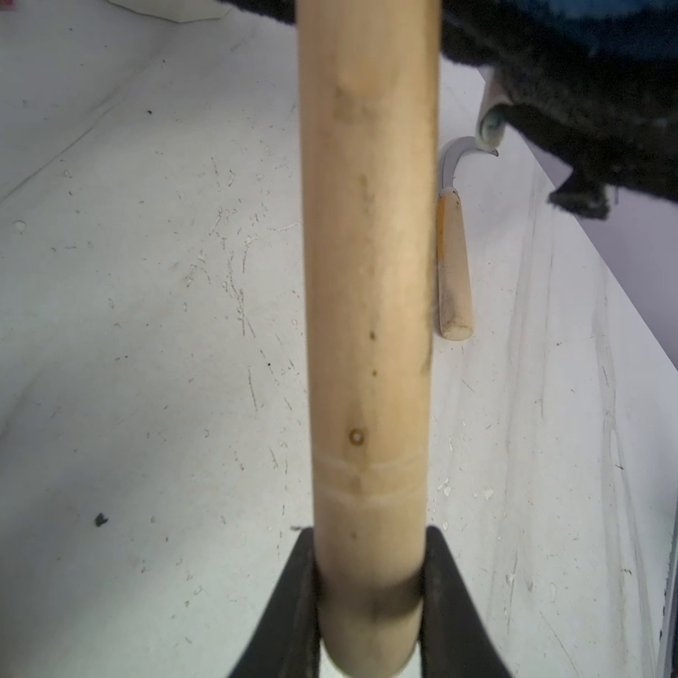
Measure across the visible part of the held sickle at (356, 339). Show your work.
Actual size ≈ 2.0 cm
Edge pixels: (306, 339), (431, 339)
Apparent size = 431 − 306 = 125 px
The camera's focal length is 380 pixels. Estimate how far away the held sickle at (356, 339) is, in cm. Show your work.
Depth = focal length × actual size / apparent size = 380 × 2.0 / 125 = 6.1 cm
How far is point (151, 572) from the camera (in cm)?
14.6
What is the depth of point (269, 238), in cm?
22.9
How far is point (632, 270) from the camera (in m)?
0.54
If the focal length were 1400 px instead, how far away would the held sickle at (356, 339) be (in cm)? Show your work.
Depth = focal length × actual size / apparent size = 1400 × 2.0 / 125 = 22.4 cm
